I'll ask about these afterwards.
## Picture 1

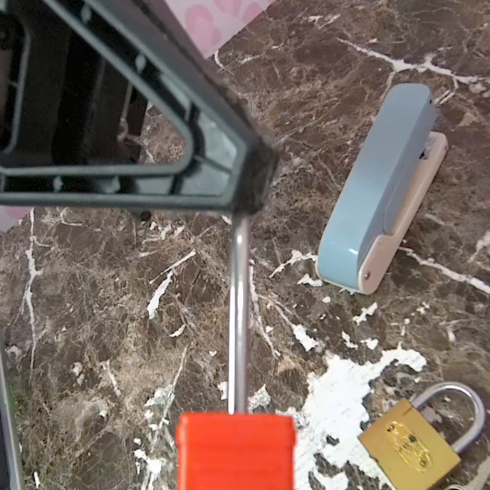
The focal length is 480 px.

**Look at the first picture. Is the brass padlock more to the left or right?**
Right.

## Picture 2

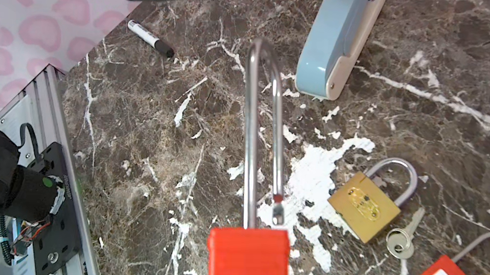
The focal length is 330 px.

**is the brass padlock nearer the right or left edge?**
Right.

